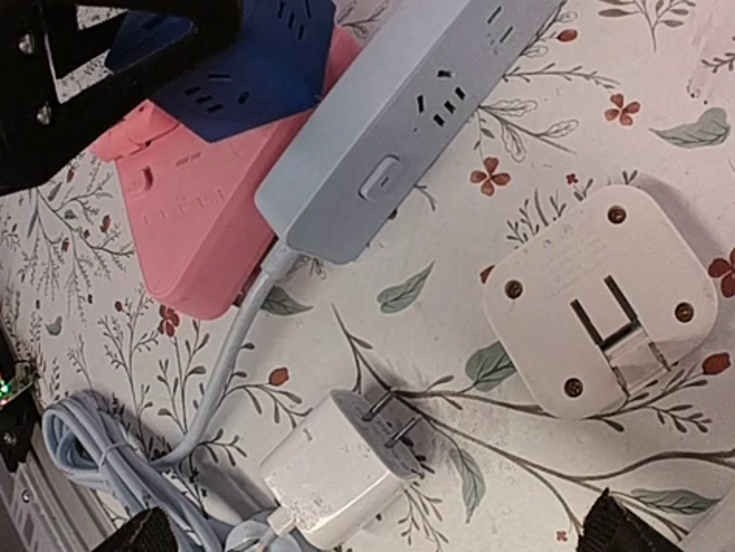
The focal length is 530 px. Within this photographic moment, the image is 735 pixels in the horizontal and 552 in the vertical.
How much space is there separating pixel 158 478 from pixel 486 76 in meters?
0.216

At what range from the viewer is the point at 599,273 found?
148mm

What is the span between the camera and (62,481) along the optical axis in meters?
0.304

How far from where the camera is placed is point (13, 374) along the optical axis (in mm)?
352

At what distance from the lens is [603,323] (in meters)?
0.145

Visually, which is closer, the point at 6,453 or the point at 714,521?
the point at 714,521

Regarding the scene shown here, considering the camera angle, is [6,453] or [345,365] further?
[6,453]

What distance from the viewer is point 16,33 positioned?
0.350ft

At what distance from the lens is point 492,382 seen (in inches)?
6.89

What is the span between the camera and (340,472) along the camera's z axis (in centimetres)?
16.7

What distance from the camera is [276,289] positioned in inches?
9.02

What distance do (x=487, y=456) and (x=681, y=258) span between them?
91mm

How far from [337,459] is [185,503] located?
3.14 inches

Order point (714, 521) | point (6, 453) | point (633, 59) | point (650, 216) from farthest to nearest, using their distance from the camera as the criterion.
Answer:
point (6, 453) > point (633, 59) > point (650, 216) > point (714, 521)

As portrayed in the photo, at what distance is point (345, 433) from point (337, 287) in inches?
2.54

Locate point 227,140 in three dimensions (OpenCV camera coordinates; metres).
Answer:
(-0.055, -0.053, 0.198)

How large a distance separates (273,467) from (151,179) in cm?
13.5

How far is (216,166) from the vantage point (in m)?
0.198

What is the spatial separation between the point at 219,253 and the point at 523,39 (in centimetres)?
14.4

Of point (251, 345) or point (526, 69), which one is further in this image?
point (251, 345)

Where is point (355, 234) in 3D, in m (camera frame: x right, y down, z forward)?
(-0.004, -0.015, 0.197)

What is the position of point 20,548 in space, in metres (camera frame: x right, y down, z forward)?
(-0.286, 0.225, 0.331)

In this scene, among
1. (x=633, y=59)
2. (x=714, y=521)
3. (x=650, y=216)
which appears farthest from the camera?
(x=633, y=59)
